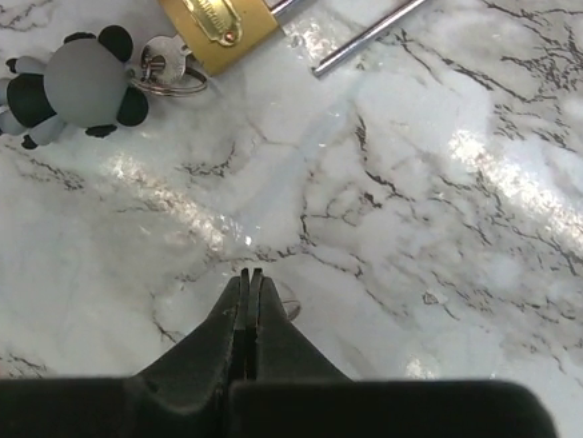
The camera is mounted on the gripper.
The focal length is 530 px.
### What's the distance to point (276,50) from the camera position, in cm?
Approx. 16.2 cm.

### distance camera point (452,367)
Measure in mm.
Approx. 173 mm.

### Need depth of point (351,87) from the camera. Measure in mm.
Approx. 162 mm.

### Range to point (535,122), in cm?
Approx. 15.8 cm.

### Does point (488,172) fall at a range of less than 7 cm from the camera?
No.

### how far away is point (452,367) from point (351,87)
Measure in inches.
Approx. 3.8 in.

